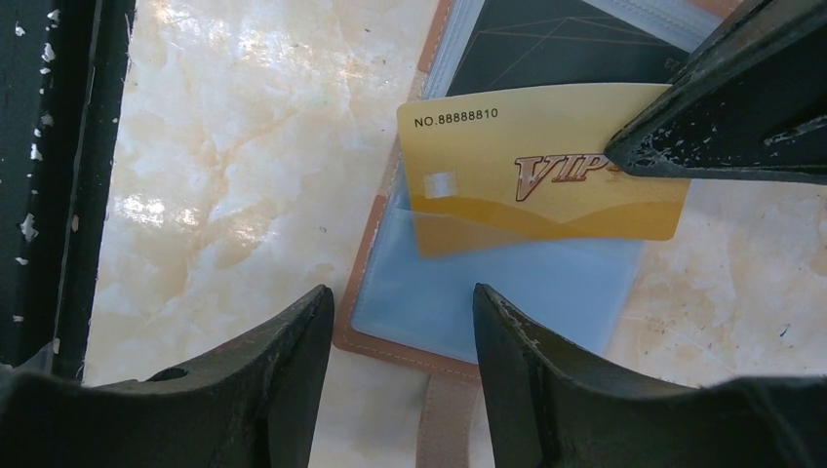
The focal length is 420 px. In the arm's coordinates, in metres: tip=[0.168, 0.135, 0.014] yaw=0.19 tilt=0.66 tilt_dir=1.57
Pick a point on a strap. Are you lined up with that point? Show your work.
Strap: pixel (452, 395)
Spot straight below the gripper: (402, 295)
Gap right in the picture ≈ 0.019 m
Gap up in the picture ≈ -0.042 m
Picture right, in the arm's axes = (cos(yaw), sin(yaw)) = (cos(0.19), sin(0.19)) = (0.982, 0.189)
Picture up, in the arm's axes = (-sin(yaw), cos(yaw)) = (-0.189, 0.982)
Move = gap right × picture right + gap up × picture up = 0.019 × (0.982, 0.189) + (-0.042) × (-0.189, 0.982) = (0.027, -0.038) m
Target = tip + move = (0.168, 0.135) + (0.027, -0.038) = (0.195, 0.097) m
Distance to move = √(0.027² + (-0.038)²) = 0.047 m
Lined up (within 0.02 m)? 0.047 ≥ 0.02, so no
